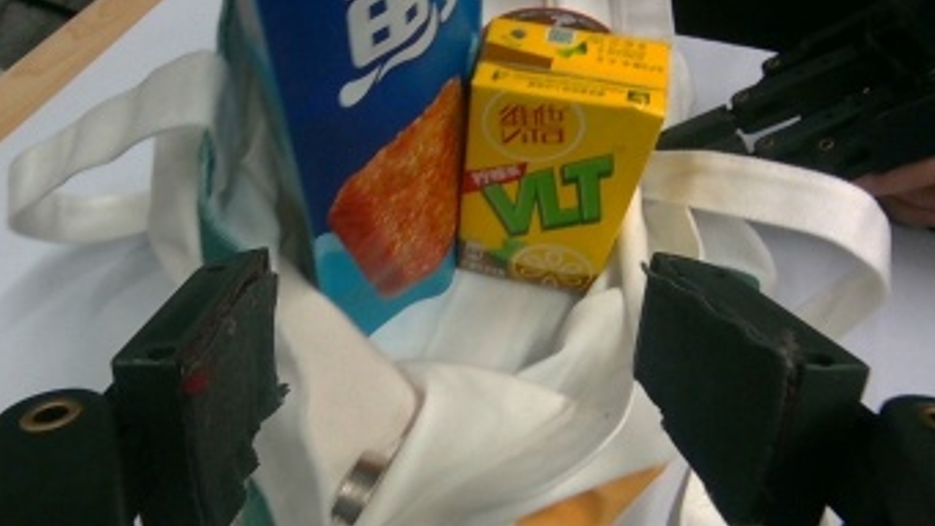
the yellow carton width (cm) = 6.0
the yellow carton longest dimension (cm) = 10.4
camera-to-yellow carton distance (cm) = 19.6
